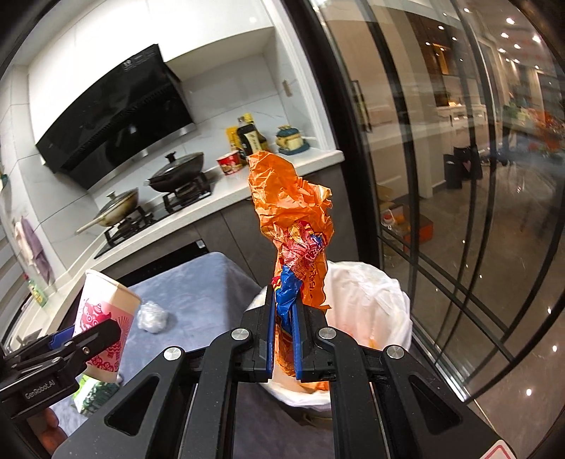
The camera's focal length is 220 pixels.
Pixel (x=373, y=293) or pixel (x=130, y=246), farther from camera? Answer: pixel (x=130, y=246)
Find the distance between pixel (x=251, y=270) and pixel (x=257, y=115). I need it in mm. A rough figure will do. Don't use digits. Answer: nine hundred nineteen millimetres
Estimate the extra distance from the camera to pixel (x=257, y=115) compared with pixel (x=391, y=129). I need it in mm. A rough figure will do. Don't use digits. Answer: six hundred fifty-two millimetres
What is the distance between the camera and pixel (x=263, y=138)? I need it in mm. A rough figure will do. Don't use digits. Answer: one thousand eighty-nine millimetres
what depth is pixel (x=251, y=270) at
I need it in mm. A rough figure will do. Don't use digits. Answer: nine hundred sixty-two millimetres
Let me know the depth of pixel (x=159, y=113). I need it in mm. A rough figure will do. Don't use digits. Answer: nine hundred sixteen millimetres
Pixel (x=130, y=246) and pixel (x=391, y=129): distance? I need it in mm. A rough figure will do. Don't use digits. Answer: one thousand forty-six millimetres
